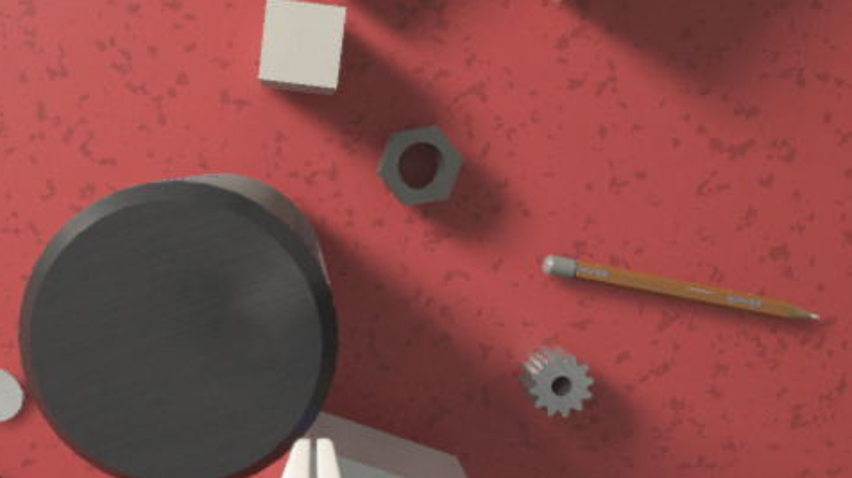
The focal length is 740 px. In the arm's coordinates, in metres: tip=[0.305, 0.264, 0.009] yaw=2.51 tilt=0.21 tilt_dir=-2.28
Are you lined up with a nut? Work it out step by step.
Nut: at (443, 172)
Spot straight below the gripper: (308, 343)
Offset right in the image ~ 0.049 m
Offset up in the image ~ 0.036 m
Image right, in the arm's axes = (cos(yaw), sin(yaw)) = (cos(2.51), sin(2.51)) = (-0.807, 0.590)
Image up, in the arm's axes = (-sin(yaw), cos(yaw)) = (-0.590, -0.807)
Move = offset right * image right + offset up * image up = 0.049 * (-0.807, 0.590) + 0.036 * (-0.590, -0.807) = (-0.061, 0.000) m
Goal = tip + move = (0.305, 0.264) + (-0.061, 0.000) = (0.244, 0.264) m
Length of the move = sqrt((-0.061)**2 + 0.000**2) = 0.061 m
Lined up (within 0.02 m)? 0.061 >= 0.02, so no
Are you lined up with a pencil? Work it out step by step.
Pencil: at (672, 289)
Spot straight below the gripper: (308, 343)
Offset right in the image ~ 0.136 m
Offset up in the image ~ -0.007 m (measured parallel to the ground, though from here the point appears above the landing spot)
Image right, in the arm's axes = (cos(yaw), sin(yaw)) = (cos(2.51), sin(2.51)) = (-0.807, 0.590)
Image up, in the arm's axes = (-sin(yaw), cos(yaw)) = (-0.590, -0.807)
Move = offset right * image right + offset up * image up = 0.136 * (-0.807, 0.590) + (-0.007) * (-0.590, -0.807) = (-0.106, 0.086) m
Goal = tip + move = (0.305, 0.264) + (-0.106, 0.086) = (0.199, 0.350) m
Length of the move = sqrt((-0.106)**2 + 0.086**2) = 0.136 m
Lined up (within 0.02 m)? 0.136 >= 0.02, so no
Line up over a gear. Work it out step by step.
Gear: at (562, 387)
Spot straight below the gripper: (308, 343)
Offset right in the image ~ 0.096 m
Offset up in the image ~ -0.044 m
Image right, in the arm's axes = (cos(yaw), sin(yaw)) = (cos(2.51), sin(2.51)) = (-0.807, 0.590)
Image up, in the arm's axes = (-sin(yaw), cos(yaw)) = (-0.590, -0.807)
Move = offset right * image right + offset up * image up = 0.096 * (-0.807, 0.590) + (-0.044) * (-0.590, -0.807) = (-0.052, 0.092) m
Goal = tip + move = (0.305, 0.264) + (-0.052, 0.092) = (0.253, 0.356) m
Length of the move = sqrt((-0.052)**2 + 0.092**2) = 0.106 m
Already lined up (within 0.02 m)? 0.106 >= 0.02, so no
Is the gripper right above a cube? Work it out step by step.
Cube: at (301, 45)
Spot straight below the gripper: (308, 343)
Offset right in the image ~ 0.000 m
Offset up in the image ~ 0.078 m
Image right, in the arm's axes = (cos(yaw), sin(yaw)) = (cos(2.51), sin(2.51)) = (-0.807, 0.590)
Image up, in the arm's axes = (-sin(yaw), cos(yaw)) = (-0.590, -0.807)
Move = offset right * image right + offset up * image up = 0.000 * (-0.807, 0.590) + 0.078 * (-0.590, -0.807) = (-0.046, -0.063) m
Goal = tip + move = (0.305, 0.264) + (-0.046, -0.063) = (0.259, 0.201) m
Length of the move = sqrt((-0.046)**2 + (-0.063)**2) = 0.078 m
Lined up (within 0.02 m)? 0.078 >= 0.02, so no
